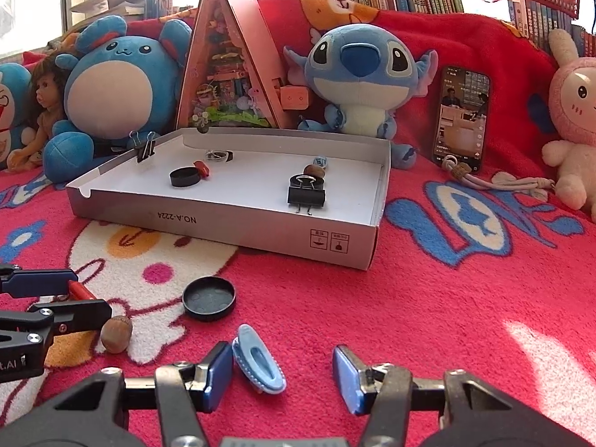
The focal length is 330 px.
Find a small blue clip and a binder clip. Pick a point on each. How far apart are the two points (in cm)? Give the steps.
Small blue clip: at (258, 365), depth ≈ 15.1 cm
Binder clip: at (306, 195), depth ≈ 29.0 cm
Offset across the image ≈ 11.4 cm
Depth offset = 29.0 − 15.1 = 13.9 cm
Distance = √(offset across the image² + depth offset²) = √(11.4² + 13.9²) = 18.0 cm
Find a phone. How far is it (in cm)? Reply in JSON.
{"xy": [461, 115], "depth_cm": 39.3}
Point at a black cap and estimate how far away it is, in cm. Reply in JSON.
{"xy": [209, 298], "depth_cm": 20.4}
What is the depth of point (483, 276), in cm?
21.7
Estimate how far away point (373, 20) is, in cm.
39.2
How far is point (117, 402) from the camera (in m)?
0.070
